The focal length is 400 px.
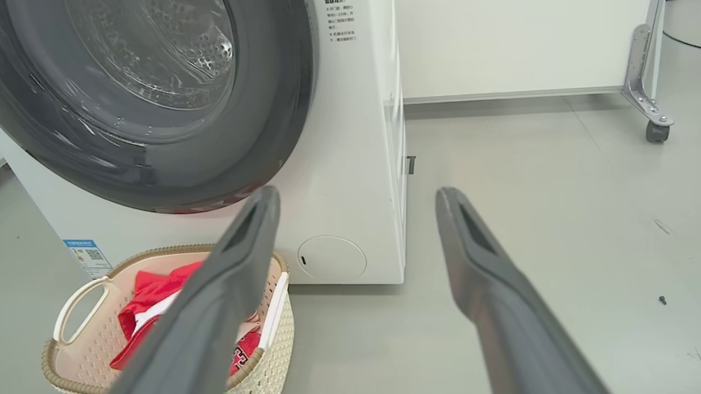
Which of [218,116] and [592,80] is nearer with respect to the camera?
[218,116]

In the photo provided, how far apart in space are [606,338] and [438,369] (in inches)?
8.75

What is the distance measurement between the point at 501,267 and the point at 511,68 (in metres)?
1.01

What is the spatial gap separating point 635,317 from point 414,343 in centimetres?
29.7

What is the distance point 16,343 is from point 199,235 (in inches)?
15.63

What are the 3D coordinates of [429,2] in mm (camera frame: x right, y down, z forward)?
(178, -438, 880)

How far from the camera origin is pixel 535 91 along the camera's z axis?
994mm

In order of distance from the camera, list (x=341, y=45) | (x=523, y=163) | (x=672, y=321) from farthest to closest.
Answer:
1. (x=523, y=163)
2. (x=672, y=321)
3. (x=341, y=45)

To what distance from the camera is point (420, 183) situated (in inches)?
33.71

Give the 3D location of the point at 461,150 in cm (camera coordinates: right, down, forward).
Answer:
(25.7, -10.9, 94.3)

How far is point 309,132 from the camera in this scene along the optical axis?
460mm

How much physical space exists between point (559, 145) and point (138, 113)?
0.84 metres

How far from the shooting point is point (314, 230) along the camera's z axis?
55.9cm

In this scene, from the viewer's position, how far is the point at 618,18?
2.764 ft

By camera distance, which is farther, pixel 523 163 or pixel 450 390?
pixel 523 163

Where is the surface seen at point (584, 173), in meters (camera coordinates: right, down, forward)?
(0.465, -0.047, 0.815)

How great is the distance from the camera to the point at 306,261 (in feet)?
1.98

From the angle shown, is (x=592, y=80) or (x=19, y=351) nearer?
(x=19, y=351)

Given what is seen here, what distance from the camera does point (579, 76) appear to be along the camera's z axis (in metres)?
0.95

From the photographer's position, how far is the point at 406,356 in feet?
1.81

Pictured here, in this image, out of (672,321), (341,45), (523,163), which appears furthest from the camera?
(523,163)

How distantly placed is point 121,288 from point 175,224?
0.11 metres

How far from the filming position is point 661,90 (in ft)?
3.41
